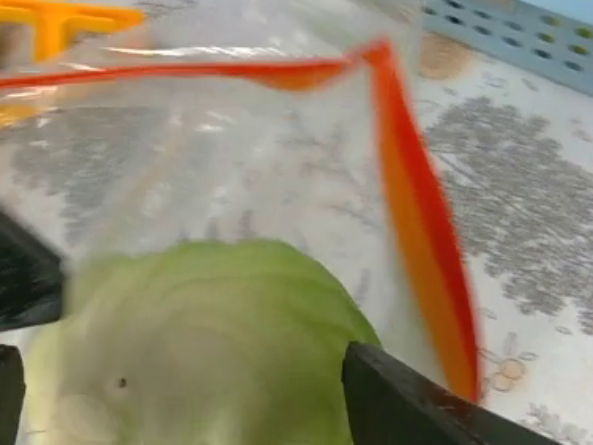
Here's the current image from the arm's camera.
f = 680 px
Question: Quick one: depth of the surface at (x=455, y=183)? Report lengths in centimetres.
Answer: About 36.1 centimetres.

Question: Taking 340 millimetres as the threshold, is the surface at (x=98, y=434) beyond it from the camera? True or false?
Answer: False.

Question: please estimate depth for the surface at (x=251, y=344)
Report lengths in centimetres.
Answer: About 14.7 centimetres.

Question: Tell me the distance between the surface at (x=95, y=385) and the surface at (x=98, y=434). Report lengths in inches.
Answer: About 0.4 inches.

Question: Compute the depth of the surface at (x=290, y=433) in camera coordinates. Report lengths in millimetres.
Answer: About 146 millimetres.

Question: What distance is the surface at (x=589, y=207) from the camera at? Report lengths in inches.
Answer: About 13.6 inches.

